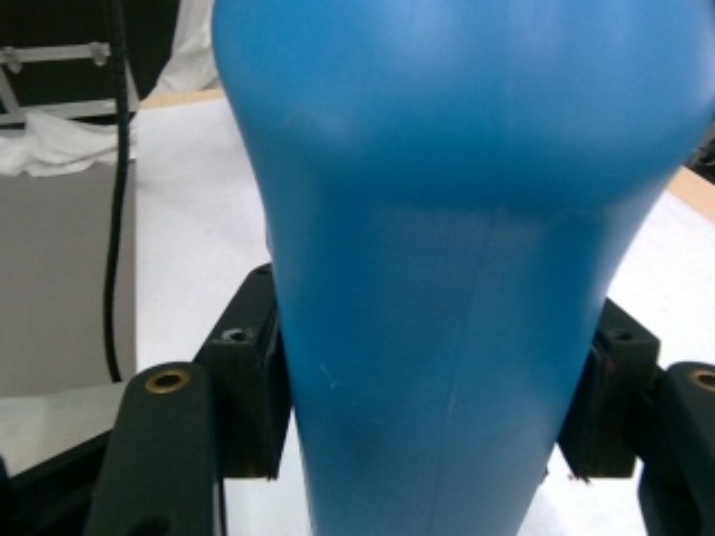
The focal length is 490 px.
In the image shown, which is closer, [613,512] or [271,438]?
[271,438]

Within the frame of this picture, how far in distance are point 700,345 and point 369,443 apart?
35.4 centimetres

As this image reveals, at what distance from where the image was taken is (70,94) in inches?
68.38

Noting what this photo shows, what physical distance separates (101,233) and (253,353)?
5.283ft

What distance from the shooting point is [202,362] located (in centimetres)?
7.5

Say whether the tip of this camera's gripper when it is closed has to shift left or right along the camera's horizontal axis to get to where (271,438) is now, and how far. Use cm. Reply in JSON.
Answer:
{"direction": "left", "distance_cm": 2.4}

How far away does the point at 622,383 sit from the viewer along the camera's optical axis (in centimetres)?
7.4

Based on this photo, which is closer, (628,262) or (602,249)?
(602,249)

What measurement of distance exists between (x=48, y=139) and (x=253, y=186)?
165.9cm

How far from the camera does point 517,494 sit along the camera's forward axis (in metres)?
0.083

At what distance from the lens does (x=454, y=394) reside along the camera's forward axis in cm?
6.2

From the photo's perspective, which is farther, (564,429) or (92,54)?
(92,54)

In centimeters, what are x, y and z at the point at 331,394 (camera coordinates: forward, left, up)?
(6.8, 0.4, -1.8)

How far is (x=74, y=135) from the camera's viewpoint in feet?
5.711

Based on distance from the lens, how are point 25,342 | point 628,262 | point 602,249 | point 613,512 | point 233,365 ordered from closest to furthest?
point 602,249
point 233,365
point 613,512
point 628,262
point 25,342

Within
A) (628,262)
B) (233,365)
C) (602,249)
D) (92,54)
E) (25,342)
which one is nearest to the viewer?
(602,249)

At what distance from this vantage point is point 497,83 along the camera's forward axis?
39 mm

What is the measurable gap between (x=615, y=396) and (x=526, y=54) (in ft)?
0.192

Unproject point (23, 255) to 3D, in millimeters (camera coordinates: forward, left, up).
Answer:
(1400, 961, 35)

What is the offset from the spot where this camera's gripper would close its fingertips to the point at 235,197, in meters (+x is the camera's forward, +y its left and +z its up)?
(0.350, 0.126, 0.073)

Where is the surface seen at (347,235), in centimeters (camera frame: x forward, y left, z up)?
(4.9, 0.1, 0.3)

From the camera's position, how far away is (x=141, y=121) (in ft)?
1.903

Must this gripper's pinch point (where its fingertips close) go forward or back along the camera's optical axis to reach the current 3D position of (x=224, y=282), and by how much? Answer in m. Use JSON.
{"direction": "forward", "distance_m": 0.265}

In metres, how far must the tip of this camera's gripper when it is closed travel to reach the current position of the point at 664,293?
0.345

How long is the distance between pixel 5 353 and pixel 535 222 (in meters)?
1.398

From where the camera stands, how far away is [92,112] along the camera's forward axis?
177.9cm
